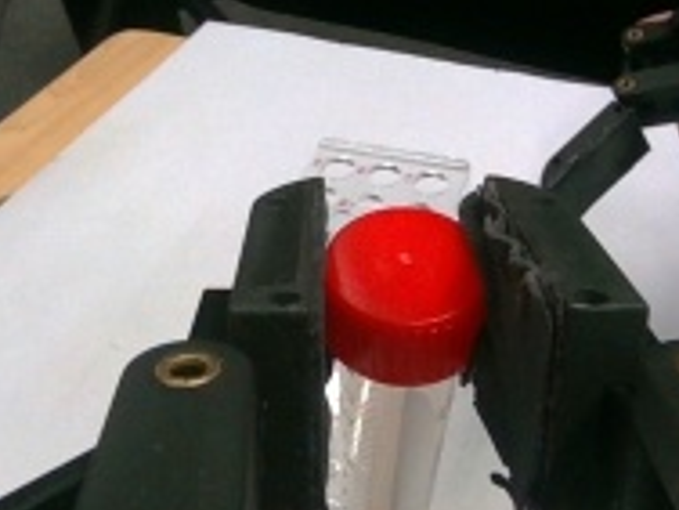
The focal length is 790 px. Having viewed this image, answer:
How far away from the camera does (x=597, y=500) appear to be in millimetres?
80

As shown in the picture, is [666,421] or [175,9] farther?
[175,9]

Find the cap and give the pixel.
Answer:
(402, 291)

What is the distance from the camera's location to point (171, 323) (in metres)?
0.42

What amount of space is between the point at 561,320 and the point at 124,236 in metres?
0.43

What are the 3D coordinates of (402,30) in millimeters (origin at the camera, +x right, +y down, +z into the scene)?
(99, -354, 1228)

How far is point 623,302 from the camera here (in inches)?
2.84

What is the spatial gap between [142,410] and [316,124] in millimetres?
485

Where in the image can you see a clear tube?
(395, 493)

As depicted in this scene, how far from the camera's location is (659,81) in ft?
0.84

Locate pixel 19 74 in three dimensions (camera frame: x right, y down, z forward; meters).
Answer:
(-0.755, -0.427, 1.820)

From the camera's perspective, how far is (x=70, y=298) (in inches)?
17.37

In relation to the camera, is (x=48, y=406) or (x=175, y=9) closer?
(x=48, y=406)

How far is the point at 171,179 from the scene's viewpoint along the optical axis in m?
0.51

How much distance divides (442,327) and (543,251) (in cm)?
1.4

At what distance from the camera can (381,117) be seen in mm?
537

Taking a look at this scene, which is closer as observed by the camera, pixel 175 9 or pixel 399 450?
pixel 399 450

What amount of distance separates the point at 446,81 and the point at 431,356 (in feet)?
1.64

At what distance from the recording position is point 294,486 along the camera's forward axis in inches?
3.14
